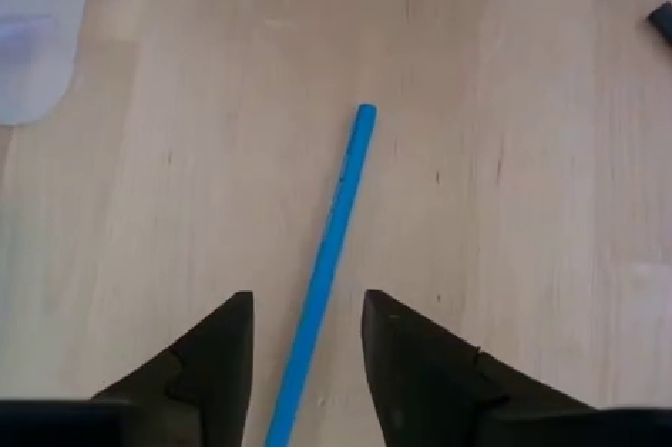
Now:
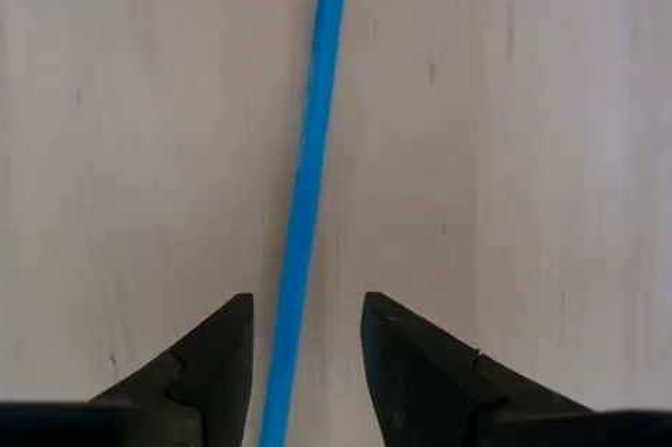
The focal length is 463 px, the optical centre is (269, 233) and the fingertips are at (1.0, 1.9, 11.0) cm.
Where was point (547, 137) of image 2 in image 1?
[526, 240]
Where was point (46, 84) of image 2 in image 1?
[151, 147]
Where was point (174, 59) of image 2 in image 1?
[245, 143]
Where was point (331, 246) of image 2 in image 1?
[343, 315]
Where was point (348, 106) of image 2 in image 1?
[369, 202]
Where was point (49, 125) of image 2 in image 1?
[145, 176]
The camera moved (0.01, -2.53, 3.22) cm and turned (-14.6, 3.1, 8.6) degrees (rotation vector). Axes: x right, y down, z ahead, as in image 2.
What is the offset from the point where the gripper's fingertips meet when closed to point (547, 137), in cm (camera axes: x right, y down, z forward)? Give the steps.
Same point in image 1: (526, 240)
Lens distortion: small
With the camera's turn undone = (526, 240) rotated by (14.6, -3.1, -8.6) degrees = (493, 84)
Shift in x = 493 − 547 = -54 px
Pixels from centre = 493 − 269 = 224 px
Depth = (focal length × move right − pixels from centre × move ahead) / shift = (463 × 0.01 − 224 × 3.22) / (-54) = (4.63 − 721.28) / (-54) = -716.65 / (-54) = 13.3 cm
Right of the camera = (x − centre x) × depth / focal length = (547 − 269) × 13.3 / 463 = 8.0 cm
Down from the camera = (y − centre y) × depth / focal length = (137 − 233) × 13.3 / 463 = -2.8 cm
From the fingertips = (right, down, depth) − fingertips = (8.0, -2.8, 13.3) − (1.0, 1.9, 11.0) = (7.0, -4.7, 2.3) cm
Would closing now pinch that exact spot? no
